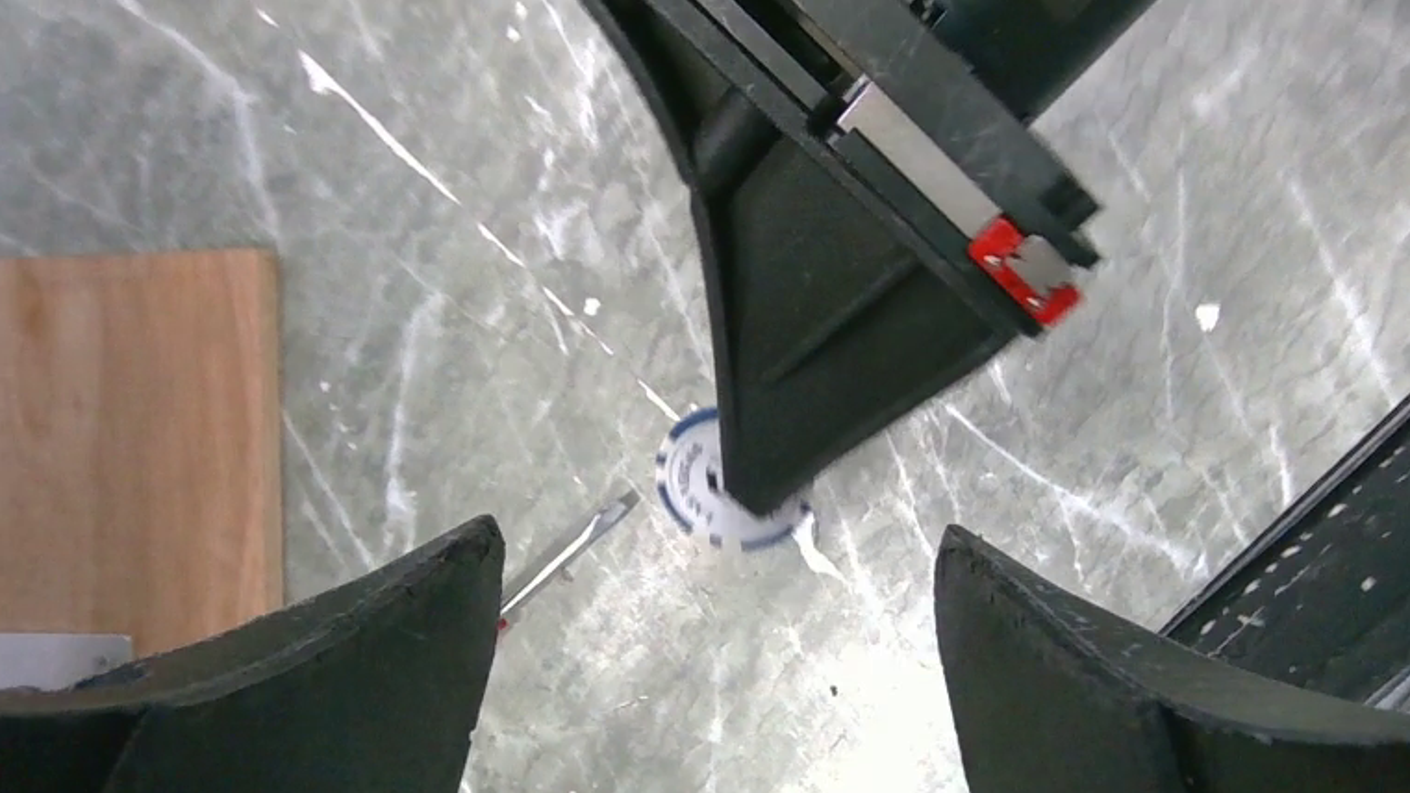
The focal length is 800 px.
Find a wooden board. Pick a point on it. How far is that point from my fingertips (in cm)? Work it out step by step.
Where the fingertips would meet: pixel (719, 536), depth ≈ 14.9 cm
Wooden board: pixel (123, 345), depth ≈ 35.3 cm
Forward = object depth − fingertip depth = 35.3 − 14.9 = 20.4 cm
Right of the fingertips ≈ -27.5 cm
Down from the fingertips ≈ -6.1 cm
Straight-line distance = √(forward² + right² + down²) = √(20.4² + (-27.5)² + (-6.1)²) = 34.8 cm
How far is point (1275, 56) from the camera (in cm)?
29.9
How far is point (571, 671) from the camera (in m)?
0.343
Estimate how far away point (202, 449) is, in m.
0.349
